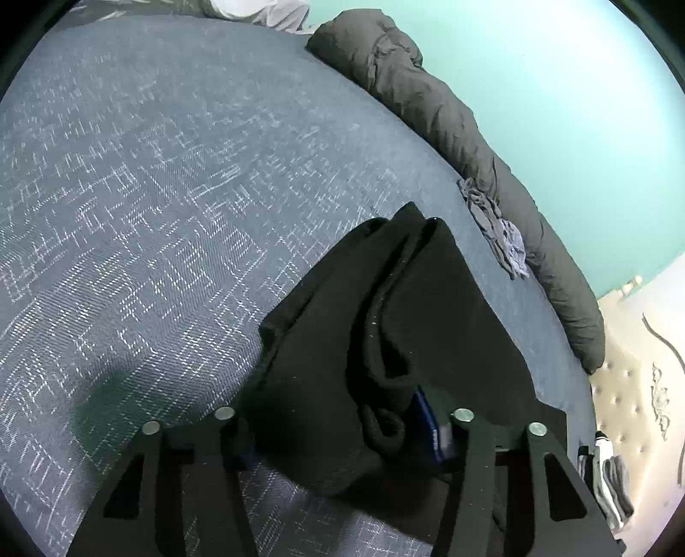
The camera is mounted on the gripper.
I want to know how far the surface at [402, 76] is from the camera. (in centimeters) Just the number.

50.0

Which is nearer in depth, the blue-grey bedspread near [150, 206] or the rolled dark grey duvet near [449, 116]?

blue-grey bedspread

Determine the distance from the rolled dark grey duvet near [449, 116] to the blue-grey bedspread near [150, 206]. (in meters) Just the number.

0.715

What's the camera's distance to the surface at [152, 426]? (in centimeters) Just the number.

6.2

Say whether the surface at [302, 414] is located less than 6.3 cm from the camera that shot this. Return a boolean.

false

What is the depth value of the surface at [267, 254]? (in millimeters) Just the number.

141

